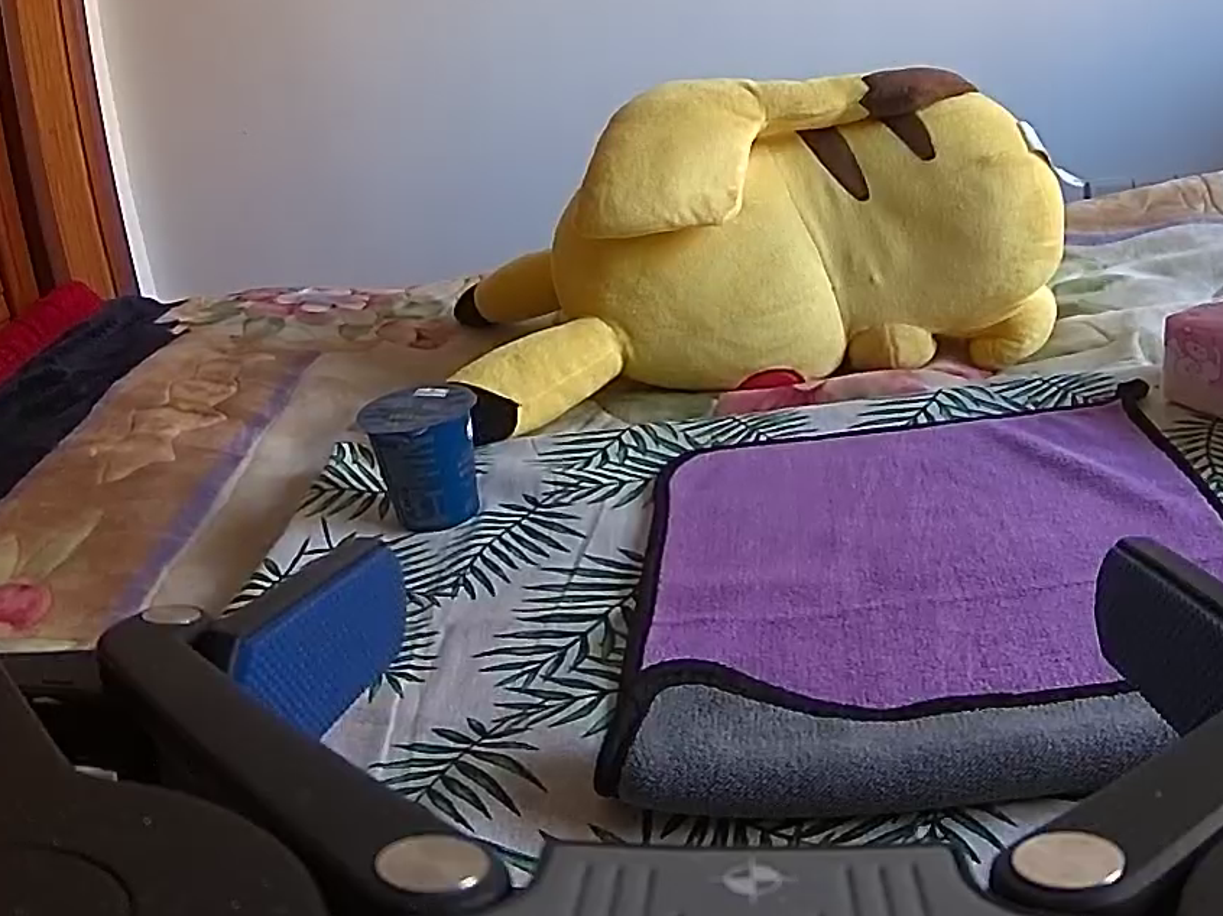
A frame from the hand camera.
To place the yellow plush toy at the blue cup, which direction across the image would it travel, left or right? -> left
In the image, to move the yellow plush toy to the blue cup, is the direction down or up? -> down
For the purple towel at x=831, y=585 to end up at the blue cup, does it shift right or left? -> left
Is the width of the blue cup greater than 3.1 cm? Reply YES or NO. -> YES
